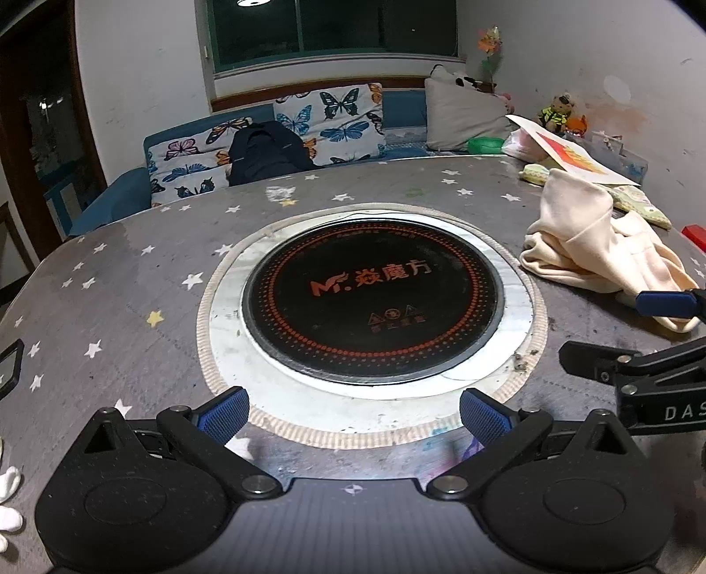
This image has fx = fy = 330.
Estimate how far from the lens the point at (342,385) is. (in m) Digits only.
=> 0.217
depth check: the point at (335,322) beyond the point at (510,145)? Yes or no?
=> no
Quick one: depth of the point at (446,84), in m? Digits only.
=> 1.646
Quick one: depth of the point at (153,559), in m? Digits only.
=> 0.034
Any idea how far the point at (342,385) is from the point at (446,84), in m? Digits only.
=> 2.126
Of the point at (221,406) and the point at (408,256), which sits deeper in the scene?
=> point at (408,256)
